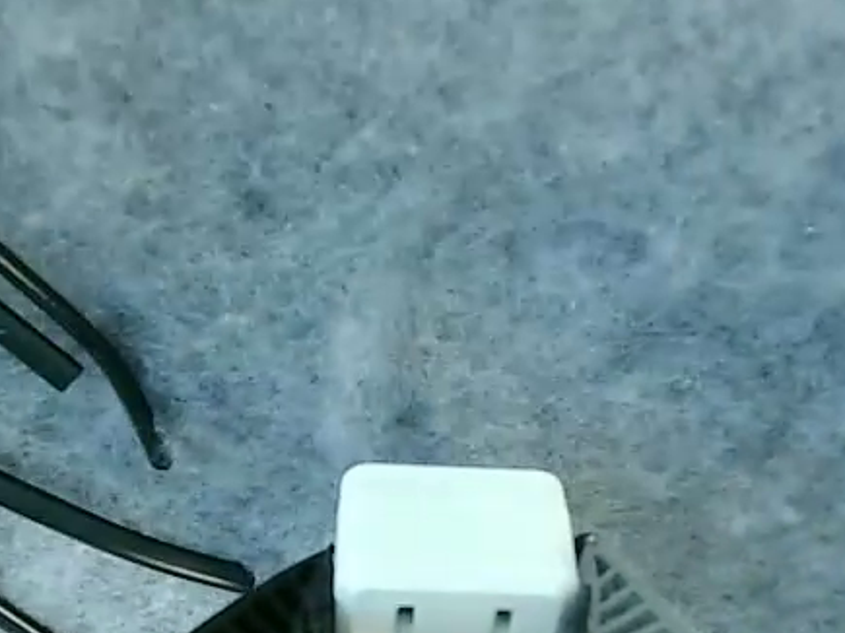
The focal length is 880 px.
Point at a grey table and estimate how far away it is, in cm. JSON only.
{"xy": [698, 247], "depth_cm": 14.9}
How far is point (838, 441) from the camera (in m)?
0.174
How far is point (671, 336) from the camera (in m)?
0.158
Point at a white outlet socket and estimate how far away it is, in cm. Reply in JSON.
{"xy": [451, 529], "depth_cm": 12.4}
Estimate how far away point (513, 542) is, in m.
0.122
